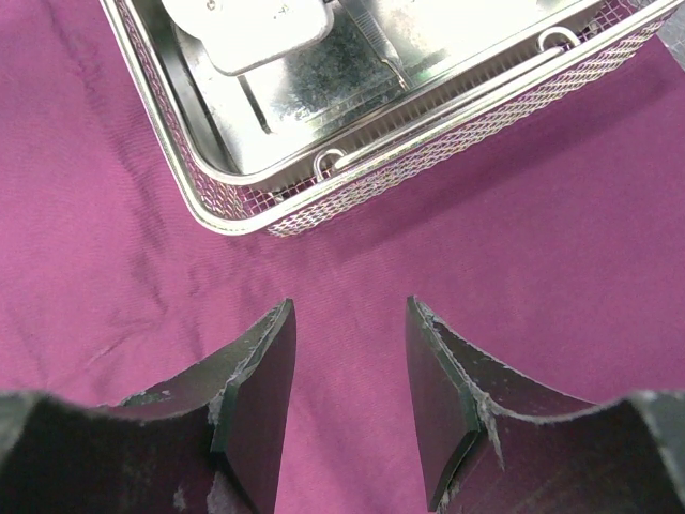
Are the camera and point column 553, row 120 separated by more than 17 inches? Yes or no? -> No
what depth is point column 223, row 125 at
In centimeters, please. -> Roughly 27.8 centimeters
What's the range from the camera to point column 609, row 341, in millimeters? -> Roughly 235 millimeters
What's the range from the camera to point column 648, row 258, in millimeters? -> Roughly 237 millimeters
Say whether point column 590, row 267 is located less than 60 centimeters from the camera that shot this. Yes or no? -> Yes
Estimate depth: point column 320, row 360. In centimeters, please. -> Roughly 25.8 centimeters
